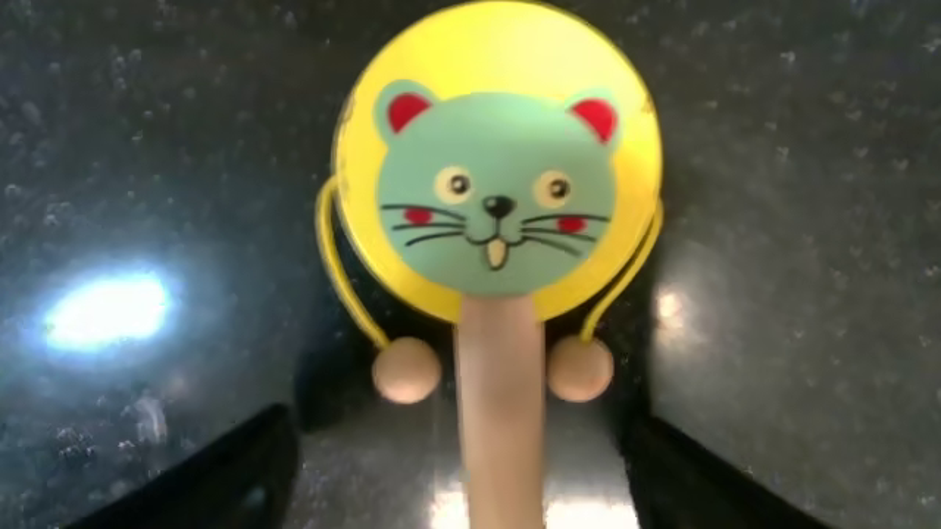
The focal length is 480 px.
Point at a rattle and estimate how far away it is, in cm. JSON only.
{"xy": [494, 182], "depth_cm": 6.8}
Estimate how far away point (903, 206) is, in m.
0.084
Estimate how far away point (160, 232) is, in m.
0.090
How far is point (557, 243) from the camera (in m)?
0.071
